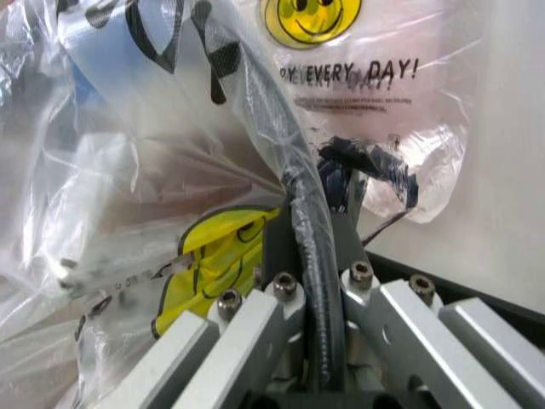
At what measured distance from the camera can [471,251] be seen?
1.276 ft

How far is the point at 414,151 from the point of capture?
0.285m

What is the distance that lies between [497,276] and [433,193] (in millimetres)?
214

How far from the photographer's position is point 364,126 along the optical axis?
32.0cm

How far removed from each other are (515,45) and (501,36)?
0.046 feet

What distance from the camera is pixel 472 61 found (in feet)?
0.762

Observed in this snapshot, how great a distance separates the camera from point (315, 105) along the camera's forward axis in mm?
351

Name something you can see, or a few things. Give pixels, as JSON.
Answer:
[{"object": "garbage bag", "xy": [128, 170]}]

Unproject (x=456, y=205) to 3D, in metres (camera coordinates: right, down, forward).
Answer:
(0.250, -0.001, 0.368)

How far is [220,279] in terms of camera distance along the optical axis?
13.8 centimetres

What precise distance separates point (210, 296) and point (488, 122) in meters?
0.333

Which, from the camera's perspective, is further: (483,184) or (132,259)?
(483,184)

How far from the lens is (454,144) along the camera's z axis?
0.839 ft

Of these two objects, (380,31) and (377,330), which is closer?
(377,330)

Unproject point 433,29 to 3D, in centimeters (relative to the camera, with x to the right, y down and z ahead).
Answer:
(14.5, -11.7, 24.2)

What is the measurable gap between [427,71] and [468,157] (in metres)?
0.127

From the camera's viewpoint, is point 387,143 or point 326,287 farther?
point 387,143

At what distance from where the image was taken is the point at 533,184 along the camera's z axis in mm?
309
